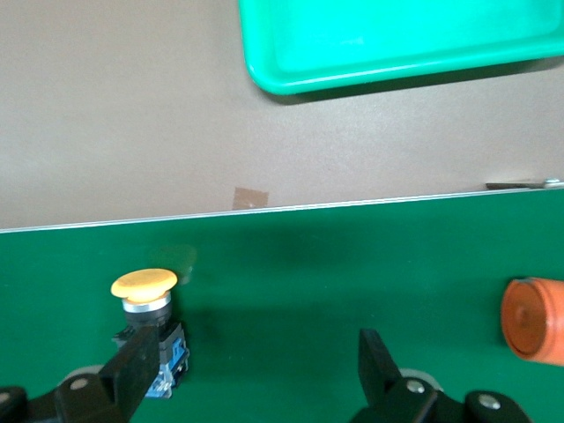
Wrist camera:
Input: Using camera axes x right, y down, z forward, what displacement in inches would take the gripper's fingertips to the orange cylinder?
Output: (5.8, -0.5, 0.8)
